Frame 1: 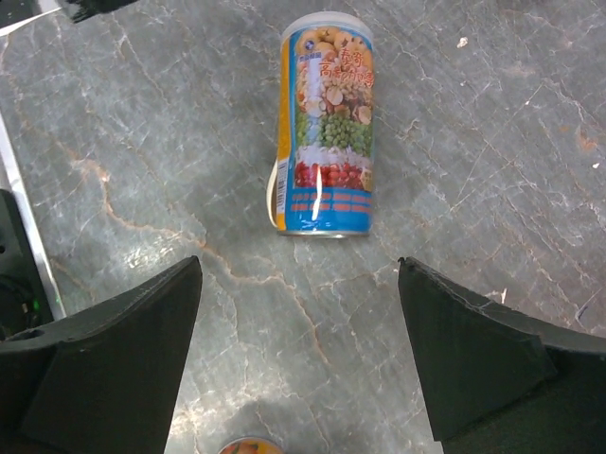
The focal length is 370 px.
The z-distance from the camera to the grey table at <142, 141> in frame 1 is 299 mm.
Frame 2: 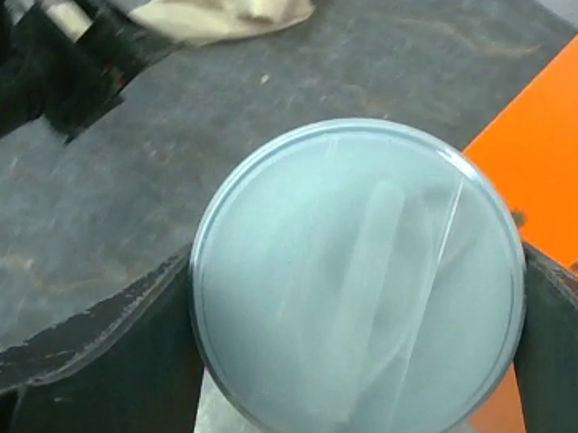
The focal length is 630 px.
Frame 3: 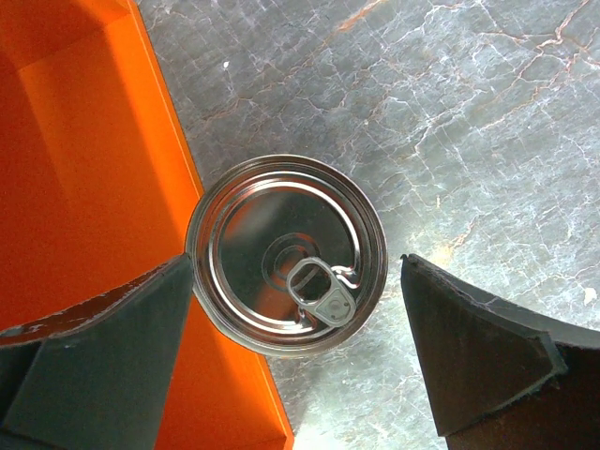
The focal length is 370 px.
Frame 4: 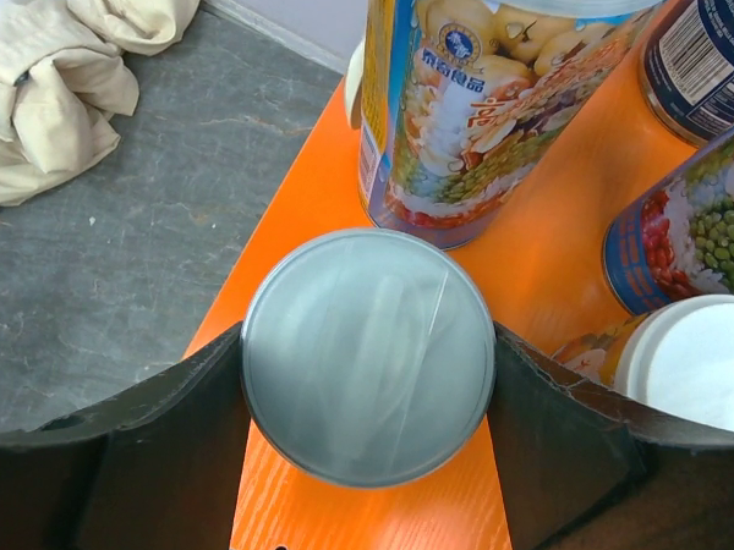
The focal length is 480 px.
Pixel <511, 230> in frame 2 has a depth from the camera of 126 mm.
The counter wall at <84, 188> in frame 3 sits 277 mm from the camera.
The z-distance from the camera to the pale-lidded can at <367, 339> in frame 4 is 126 mm.
